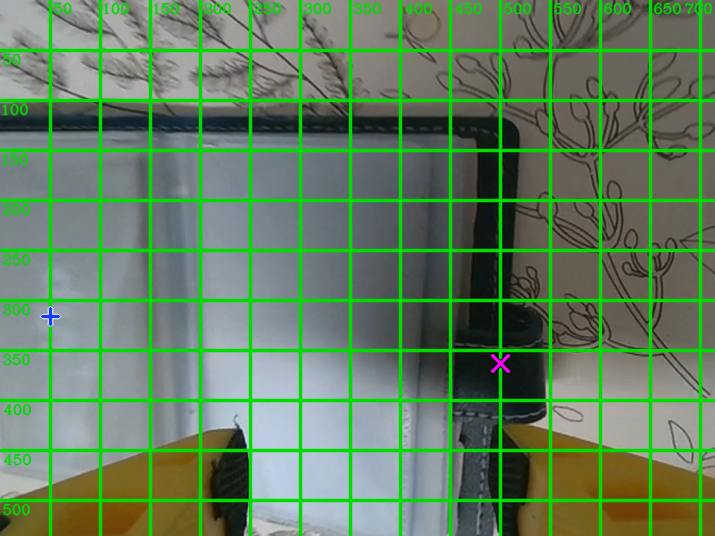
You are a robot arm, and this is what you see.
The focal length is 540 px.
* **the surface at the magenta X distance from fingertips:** 3 cm.
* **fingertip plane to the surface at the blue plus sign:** 5 cm.
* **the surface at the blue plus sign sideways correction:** Left: 8 cm.
